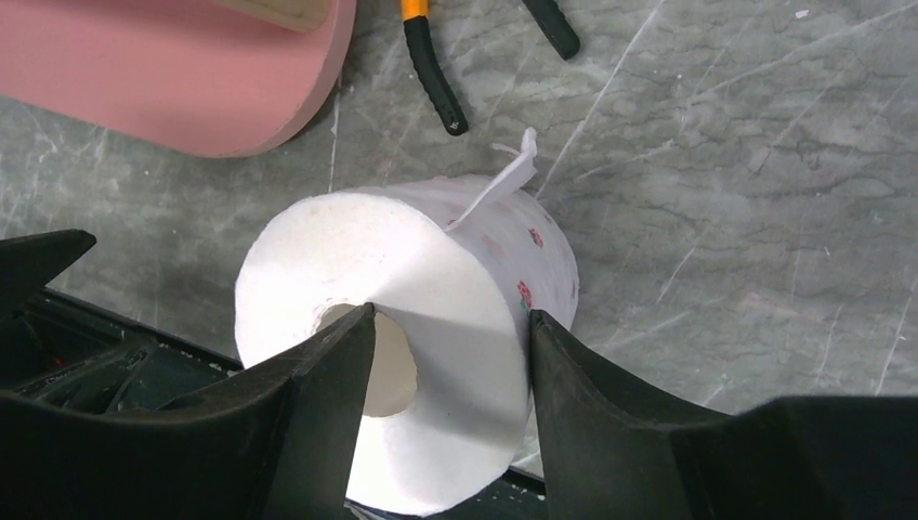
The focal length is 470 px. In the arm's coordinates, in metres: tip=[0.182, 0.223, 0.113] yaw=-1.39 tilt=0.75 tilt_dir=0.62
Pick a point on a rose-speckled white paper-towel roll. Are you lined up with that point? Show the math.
Rose-speckled white paper-towel roll: pixel (444, 248)
Going straight down, the gripper lands at: (449, 316)
Offset right in the picture ≈ 0.002 m
Offset up in the picture ≈ 0.024 m
Picture right, in the arm's axes = (cos(yaw), sin(yaw)) = (cos(-1.39), sin(-1.39)) = (0.180, -0.984)
Picture up, in the arm's axes = (-sin(yaw), cos(yaw)) = (0.984, 0.180)
Move = offset right · picture right + offset up · picture up = 0.002 · (0.180, -0.984) + 0.024 · (0.984, 0.180) = (0.024, 0.002) m
Target = tip + move = (0.182, 0.223) + (0.024, 0.002) = (0.206, 0.225) m
Distance to move = √(0.024² + 0.002²) = 0.024 m
Lined up (within 0.02 m)? 0.024 ≥ 0.02, so no
